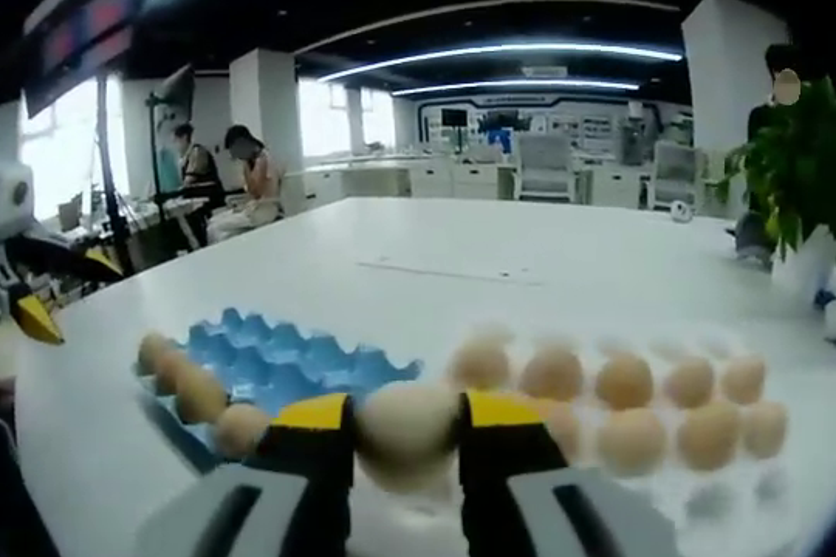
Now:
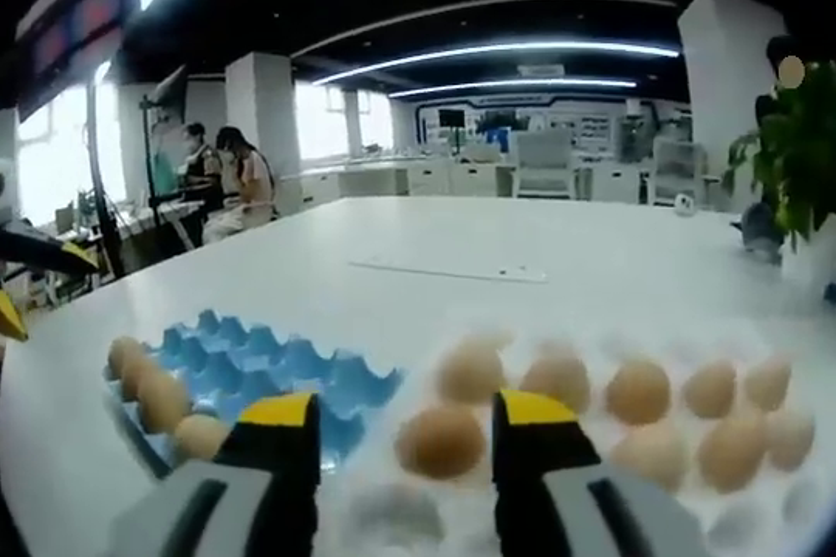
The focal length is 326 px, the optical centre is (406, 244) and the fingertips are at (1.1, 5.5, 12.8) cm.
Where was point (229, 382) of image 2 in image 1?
[260, 374]
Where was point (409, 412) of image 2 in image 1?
[428, 397]
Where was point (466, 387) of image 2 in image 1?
[477, 377]
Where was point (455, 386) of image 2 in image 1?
[467, 376]
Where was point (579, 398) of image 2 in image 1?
[572, 387]
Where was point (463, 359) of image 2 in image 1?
[472, 353]
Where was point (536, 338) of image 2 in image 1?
[536, 335]
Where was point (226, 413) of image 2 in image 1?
[264, 404]
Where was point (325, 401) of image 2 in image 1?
[355, 396]
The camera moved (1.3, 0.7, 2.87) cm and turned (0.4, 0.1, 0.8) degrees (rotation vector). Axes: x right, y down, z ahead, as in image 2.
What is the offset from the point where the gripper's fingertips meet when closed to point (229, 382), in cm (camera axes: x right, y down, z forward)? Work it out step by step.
Same point in image 1: (260, 374)
Lens distortion: too large to triangulate
Depth by eye ≈ 19.5 cm
Right of the camera ≈ -12.8 cm
Down from the camera ≈ 10.0 cm
From the fingertips = (right, down, depth) − fingertips = (-12.8, 10.0, 19.5) − (1.1, 5.5, 12.8) = (-13.9, 4.5, 6.7) cm
Between the fingers? no
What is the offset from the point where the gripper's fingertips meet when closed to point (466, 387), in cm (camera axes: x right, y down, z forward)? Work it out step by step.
Same point in image 1: (477, 377)
Lens distortion: too large to triangulate
Depth by eye ≈ 16.5 cm
Right of the camera ≈ 3.3 cm
Down from the camera ≈ 7.9 cm
From the fingertips = (right, down, depth) − fingertips = (3.3, 7.9, 16.5) − (1.1, 5.5, 12.8) = (2.2, 2.4, 3.7) cm
Between the fingers? no
